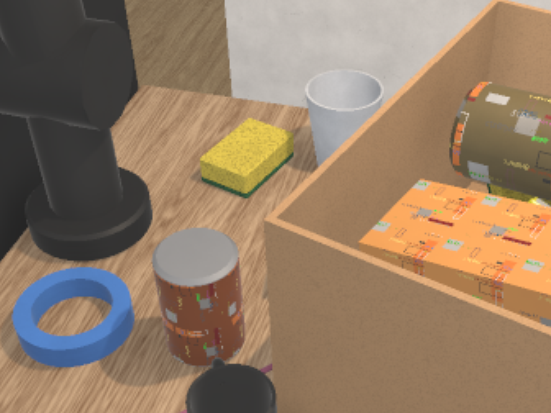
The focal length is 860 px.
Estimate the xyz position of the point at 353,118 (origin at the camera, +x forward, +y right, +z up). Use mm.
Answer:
(936, 84, 94)

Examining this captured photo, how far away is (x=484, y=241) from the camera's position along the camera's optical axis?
0.625 meters

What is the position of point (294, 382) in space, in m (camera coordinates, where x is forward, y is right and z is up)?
(0.686, 0.015, -0.142)

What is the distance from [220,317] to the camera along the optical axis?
29.25 inches

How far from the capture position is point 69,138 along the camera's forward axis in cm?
83.4

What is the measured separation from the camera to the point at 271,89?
1.539m

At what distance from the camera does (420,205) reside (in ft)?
2.226

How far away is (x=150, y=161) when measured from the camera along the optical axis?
1.035 metres

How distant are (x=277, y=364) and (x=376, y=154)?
0.189 meters

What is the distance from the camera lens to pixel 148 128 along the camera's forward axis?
1.091m

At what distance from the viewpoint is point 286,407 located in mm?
714

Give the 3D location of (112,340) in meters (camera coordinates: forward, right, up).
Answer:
(0.791, -0.150, -0.123)

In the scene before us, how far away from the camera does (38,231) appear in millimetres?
891
